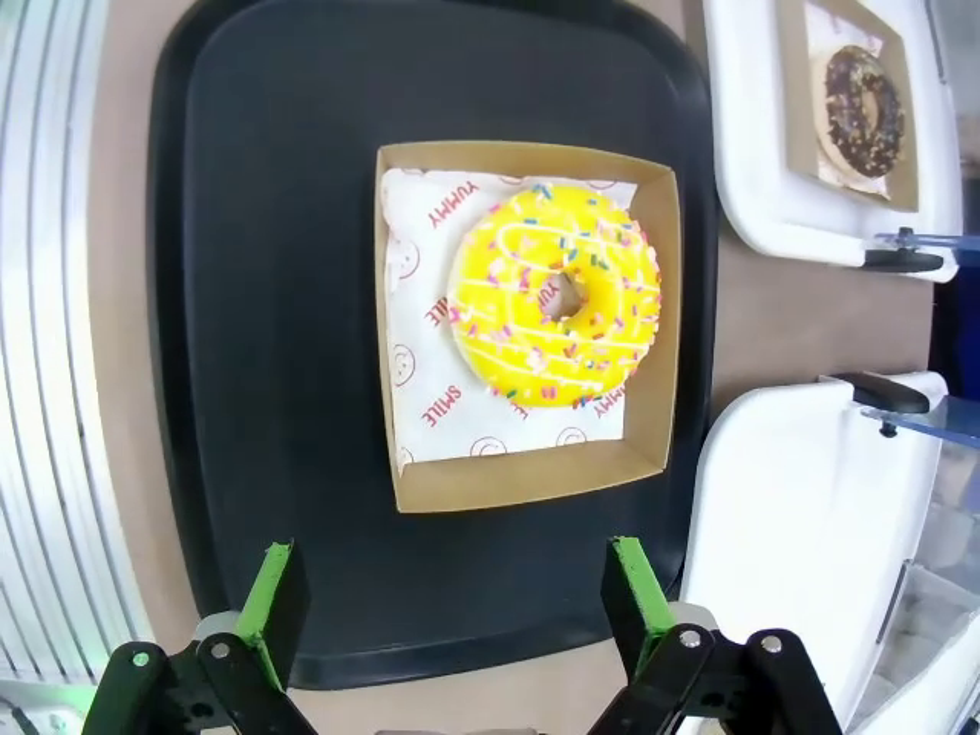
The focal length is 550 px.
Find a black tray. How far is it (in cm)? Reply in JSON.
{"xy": [280, 95], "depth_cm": 20.4}
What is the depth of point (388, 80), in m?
0.22
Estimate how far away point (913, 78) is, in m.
0.32
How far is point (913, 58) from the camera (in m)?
0.32
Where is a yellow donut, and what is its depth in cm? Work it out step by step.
Location: (553, 230)
Edges: (553, 186), (553, 406)
Size in the image = 406 - 186 = 220 px
Actual size ~ 9.0 cm
Depth = focal length * actual size / size in the image = 550 * 9.0 / 220 = 22.5 cm
